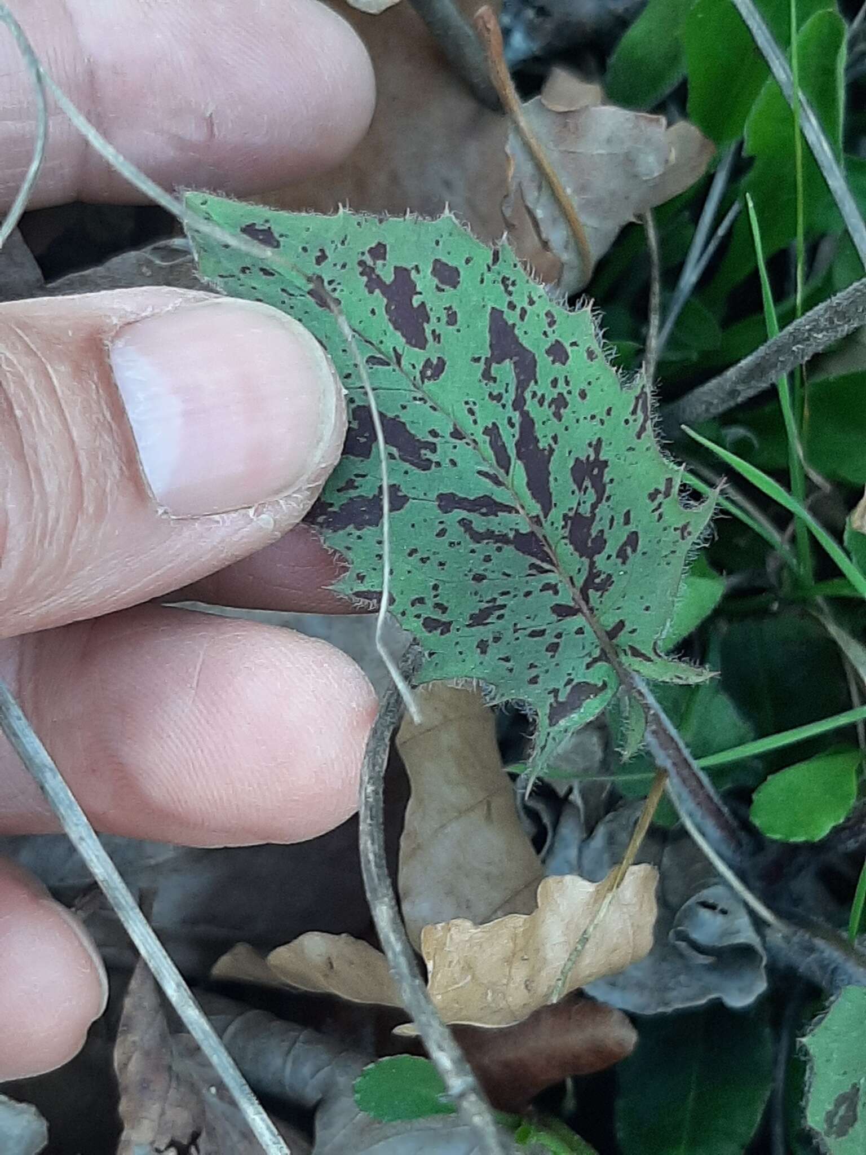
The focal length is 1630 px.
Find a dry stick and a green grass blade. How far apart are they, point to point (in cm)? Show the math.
Dry stick: pixel (612, 881), depth ≈ 13.8 cm
Green grass blade: pixel (783, 402), depth ≈ 14.9 cm
Gap across the image ≈ 4.5 cm
Depth gap = 14.9 - 13.8 = 1.1 cm
Distance = sqrt(gap across the image^2 + depth gap^2) = sqrt(4.5^2 + 1.1^2) = 4.6 cm
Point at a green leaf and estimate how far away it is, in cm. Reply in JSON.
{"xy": [484, 459], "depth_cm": 12.6}
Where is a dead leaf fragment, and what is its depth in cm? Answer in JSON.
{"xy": [491, 952], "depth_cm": 13.6}
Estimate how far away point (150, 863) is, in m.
0.18
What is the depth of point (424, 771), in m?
0.16
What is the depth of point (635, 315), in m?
0.17
